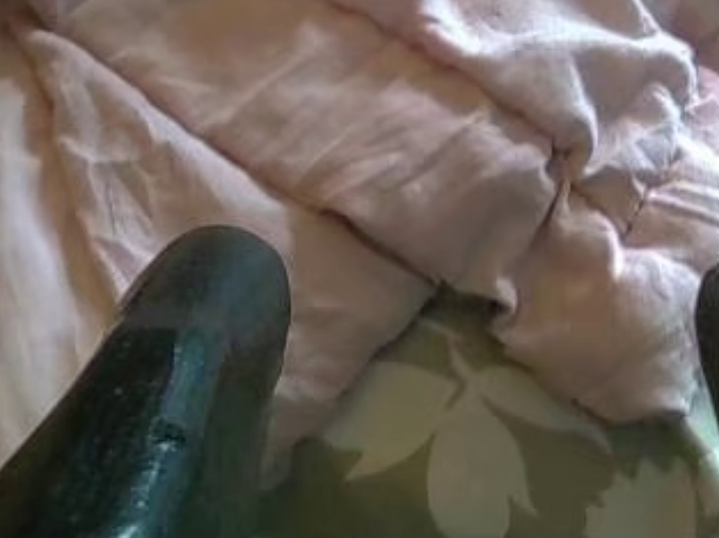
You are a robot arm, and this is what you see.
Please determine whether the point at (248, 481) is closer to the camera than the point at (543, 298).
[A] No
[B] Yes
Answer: B
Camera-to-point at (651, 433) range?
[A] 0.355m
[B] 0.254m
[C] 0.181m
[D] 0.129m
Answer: B
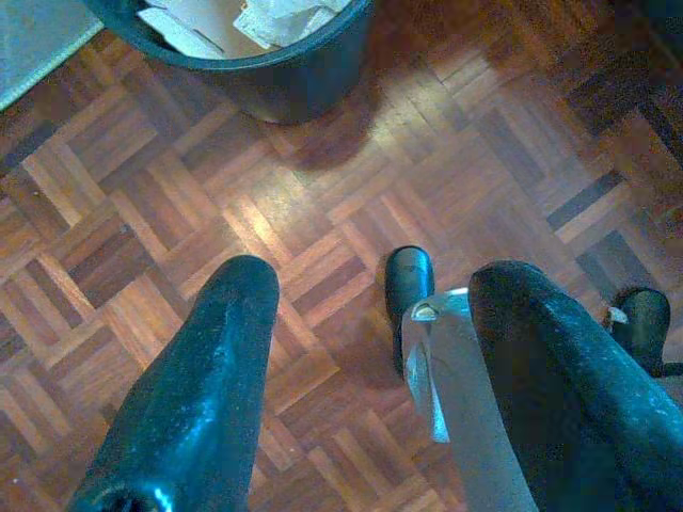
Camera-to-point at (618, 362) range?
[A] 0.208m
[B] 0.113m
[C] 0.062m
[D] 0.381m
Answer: C
